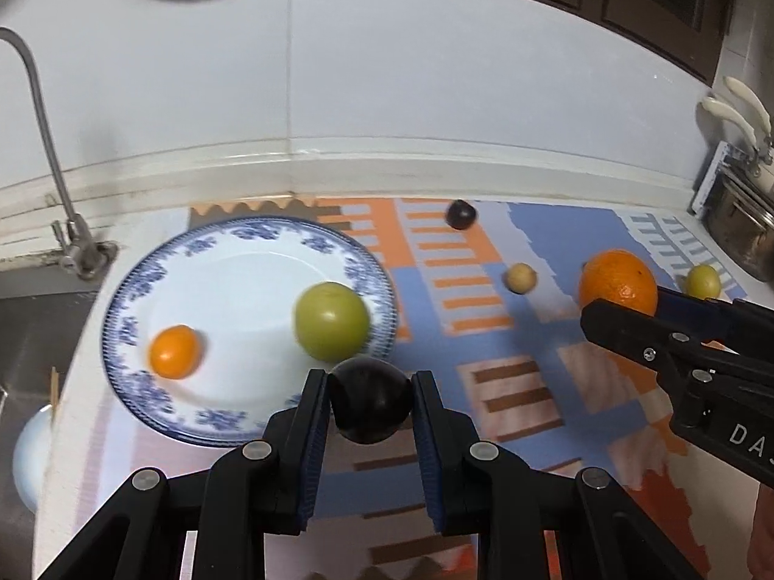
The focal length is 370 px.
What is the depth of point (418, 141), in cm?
38.9
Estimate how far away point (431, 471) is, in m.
0.08
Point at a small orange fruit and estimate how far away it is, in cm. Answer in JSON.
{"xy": [175, 352], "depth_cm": 20.2}
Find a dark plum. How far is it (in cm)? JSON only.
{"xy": [371, 400], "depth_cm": 10.4}
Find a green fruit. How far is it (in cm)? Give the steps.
Location: (332, 322)
Edge pixels: (294, 334), (368, 309)
Apparent span = √((368 − 294)² + (334 − 309)²) = 78 px
Real span ≈ 4.6 cm
Distance = focal length × real span / apparent span = 370 × 4.6 / 78 = 21.8 cm
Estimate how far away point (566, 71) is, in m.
0.34
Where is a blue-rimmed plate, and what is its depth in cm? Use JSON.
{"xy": [131, 311], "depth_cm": 24.0}
